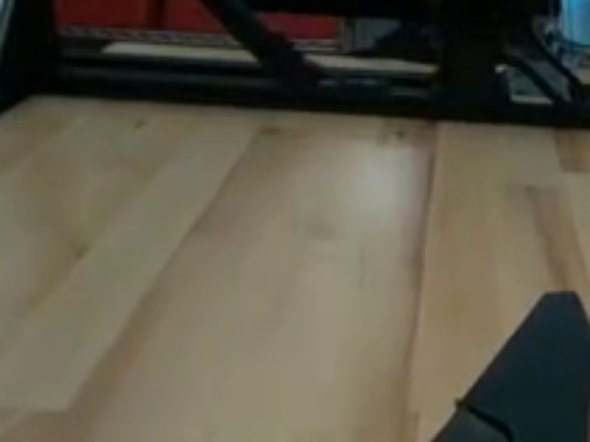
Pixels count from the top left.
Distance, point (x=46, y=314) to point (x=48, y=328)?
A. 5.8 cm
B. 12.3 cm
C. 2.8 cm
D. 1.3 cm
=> D
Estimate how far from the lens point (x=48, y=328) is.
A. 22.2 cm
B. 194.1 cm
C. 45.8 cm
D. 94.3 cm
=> C
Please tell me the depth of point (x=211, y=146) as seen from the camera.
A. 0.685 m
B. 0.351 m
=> A
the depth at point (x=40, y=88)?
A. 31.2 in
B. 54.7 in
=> A
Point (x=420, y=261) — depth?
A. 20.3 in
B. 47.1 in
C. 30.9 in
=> A
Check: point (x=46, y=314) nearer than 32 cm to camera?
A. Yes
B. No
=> B
